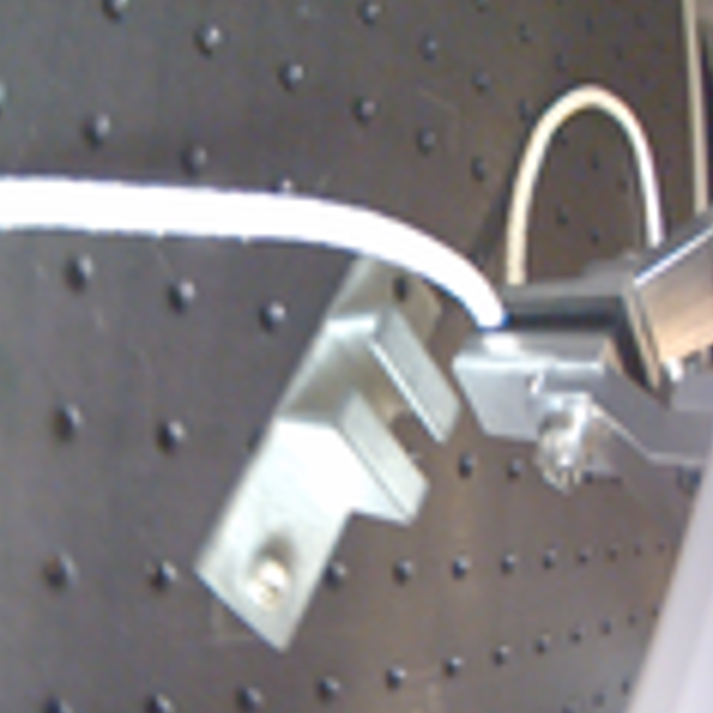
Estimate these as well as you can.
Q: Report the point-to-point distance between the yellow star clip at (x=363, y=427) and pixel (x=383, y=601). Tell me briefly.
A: I can't answer that: there isn't a yellow star clip in the photo.
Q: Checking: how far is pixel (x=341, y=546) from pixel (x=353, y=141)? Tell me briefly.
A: Around 8.5 centimetres, point to point.
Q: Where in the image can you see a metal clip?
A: (x=341, y=462)
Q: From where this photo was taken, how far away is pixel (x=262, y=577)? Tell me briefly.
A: Around 15.1 centimetres.
